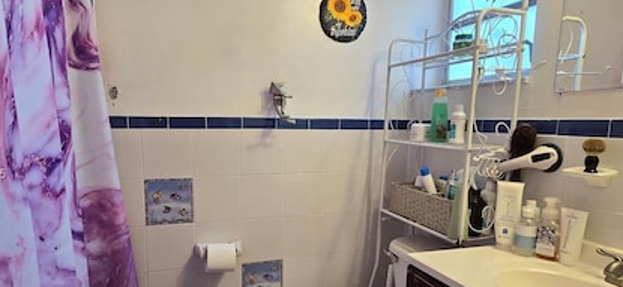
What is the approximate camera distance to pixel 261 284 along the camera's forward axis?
1802mm

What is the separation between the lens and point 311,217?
187 cm

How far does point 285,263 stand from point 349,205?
16.3 inches

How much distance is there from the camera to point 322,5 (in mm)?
1811

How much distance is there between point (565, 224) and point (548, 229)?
44 mm

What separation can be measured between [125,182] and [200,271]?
19.8 inches

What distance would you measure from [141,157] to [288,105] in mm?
661

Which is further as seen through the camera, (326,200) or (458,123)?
(326,200)

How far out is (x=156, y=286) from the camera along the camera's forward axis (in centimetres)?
164

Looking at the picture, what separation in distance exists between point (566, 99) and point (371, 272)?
1.16 metres

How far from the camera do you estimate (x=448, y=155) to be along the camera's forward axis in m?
1.79

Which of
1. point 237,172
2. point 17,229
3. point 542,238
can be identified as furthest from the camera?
point 237,172

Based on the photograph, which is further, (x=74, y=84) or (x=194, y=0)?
(x=194, y=0)

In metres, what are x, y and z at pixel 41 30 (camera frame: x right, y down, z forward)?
(-0.53, -0.22, 0.77)

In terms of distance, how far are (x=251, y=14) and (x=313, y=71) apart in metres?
0.36

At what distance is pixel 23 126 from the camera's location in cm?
65

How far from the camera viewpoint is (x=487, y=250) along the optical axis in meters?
1.30

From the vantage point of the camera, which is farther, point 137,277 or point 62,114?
point 137,277

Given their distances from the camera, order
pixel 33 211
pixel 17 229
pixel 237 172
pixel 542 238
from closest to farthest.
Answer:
pixel 17 229 < pixel 33 211 < pixel 542 238 < pixel 237 172

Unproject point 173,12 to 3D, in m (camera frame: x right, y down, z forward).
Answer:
(-0.55, -0.51, 1.60)

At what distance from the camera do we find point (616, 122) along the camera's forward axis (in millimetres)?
1155

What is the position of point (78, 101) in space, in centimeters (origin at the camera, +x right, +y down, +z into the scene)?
(-81, -14, 135)

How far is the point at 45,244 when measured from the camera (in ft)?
2.35
